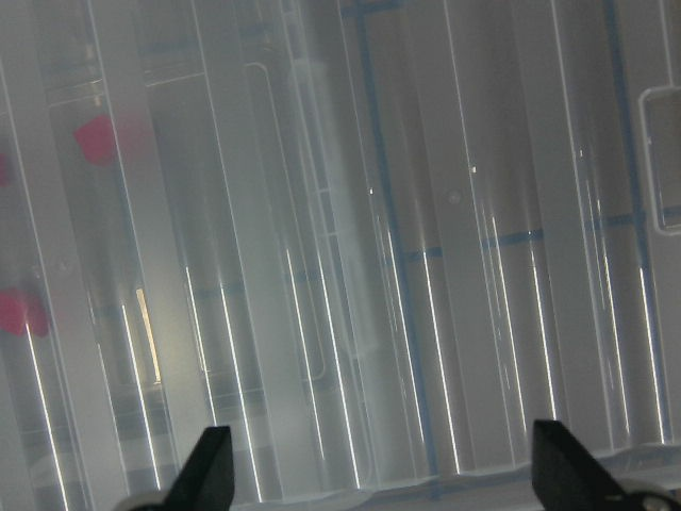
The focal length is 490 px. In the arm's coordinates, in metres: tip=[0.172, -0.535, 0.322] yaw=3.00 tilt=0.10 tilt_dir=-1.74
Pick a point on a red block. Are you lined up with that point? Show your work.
Red block: pixel (96, 138)
Where the gripper would land: (356, 312)
Error right in the picture ~ -0.242 m
Error up in the picture ~ 0.174 m
Picture right, in the arm's axes = (cos(yaw), sin(yaw)) = (cos(3.00), sin(3.00)) = (-0.990, 0.141)
Picture up, in the arm's axes = (-sin(yaw), cos(yaw)) = (-0.141, -0.990)
Move = error right * picture right + error up * picture up = -0.242 * (-0.990, 0.141) + 0.174 * (-0.141, -0.990) = (0.215, -0.206) m
Target = tip + move = (0.172, -0.535) + (0.215, -0.206) = (0.387, -0.741) m
Distance to move = sqrt(0.215**2 + (-0.206)**2) = 0.298 m
Lined up (within 0.02 m)? 0.298 >= 0.02, so no
